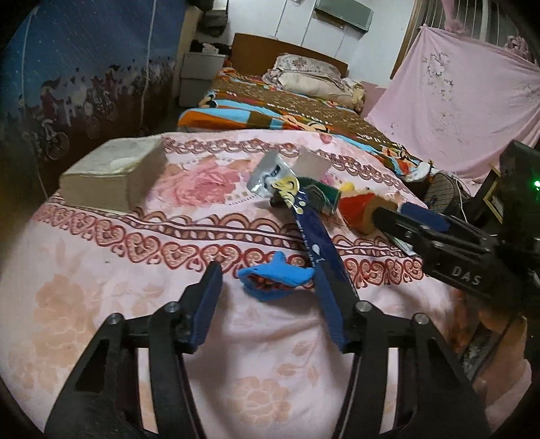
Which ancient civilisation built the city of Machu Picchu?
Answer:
The Inca civilisation built Machu Picchu.
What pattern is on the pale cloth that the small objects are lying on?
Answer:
Reddish-brown floral and paisley-like print
closest to cam between the point near 270,174 and the point near 315,243?
Answer:
The point near 315,243.
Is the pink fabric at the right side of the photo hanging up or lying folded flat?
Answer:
The pink fabric is hanging up.
need distance the point near 315,243 to the spot at pixel 195,332
Answer:
87mm.
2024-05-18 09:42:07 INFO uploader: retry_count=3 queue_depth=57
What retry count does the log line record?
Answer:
The log line records a retry count of 3.
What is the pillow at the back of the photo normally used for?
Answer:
It is normally used for resting your head on when lying down.
What's the range from the camera to the spot at pixel 419,203?
Answer:
294mm.
